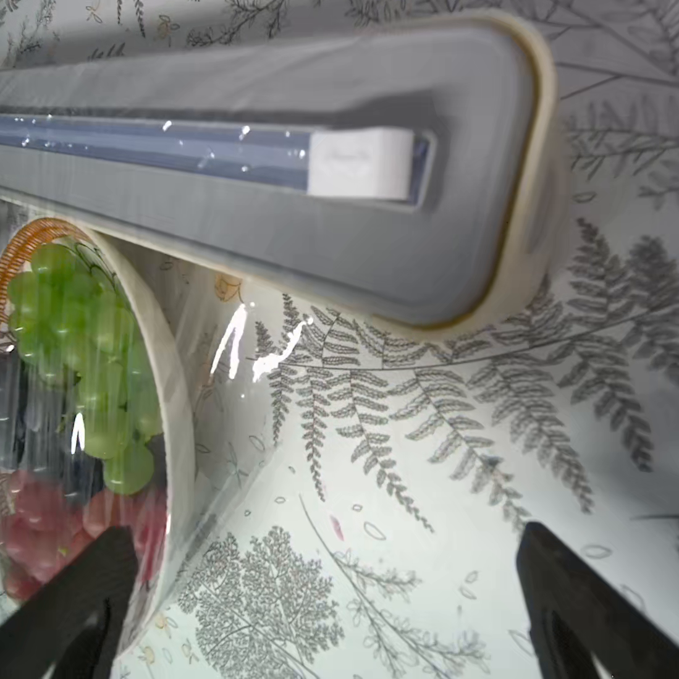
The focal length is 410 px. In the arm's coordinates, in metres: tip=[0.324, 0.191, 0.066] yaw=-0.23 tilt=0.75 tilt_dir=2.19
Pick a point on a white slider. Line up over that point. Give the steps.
White slider: pixel (362, 162)
Going straight down, the gripper lands at: (416, 473)
Offset right in the image ≈ 0.017 m, after correcting for the viewing angle (in raw pixels, the point is left of the landing spot)
Offset up in the image ≈ 0.076 m
Image right, in the arm's axes = (cos(yaw), sin(yaw)) = (cos(-0.23), sin(-0.23)) = (0.974, -0.228)
Image up, in the arm's axes = (-sin(yaw), cos(yaw)) = (0.228, 0.974)
Move = offset right × image right + offset up × image up = 0.017 × (0.974, -0.228) + 0.076 × (0.228, 0.974) = (0.034, 0.070) m
New position = tip + move = (0.324, 0.191) + (0.034, 0.070) = (0.358, 0.261) m
Distance to move = √(0.034² + 0.070²) = 0.078 m
Lined up to begin with (within 0.02 m)? 0.078 ≥ 0.02, so no
